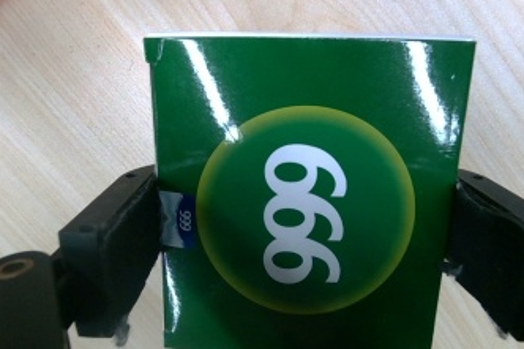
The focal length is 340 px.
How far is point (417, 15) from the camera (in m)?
0.144
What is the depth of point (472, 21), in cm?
14.3
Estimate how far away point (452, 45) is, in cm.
7.4
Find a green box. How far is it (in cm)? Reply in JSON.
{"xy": [310, 123], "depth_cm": 8.0}
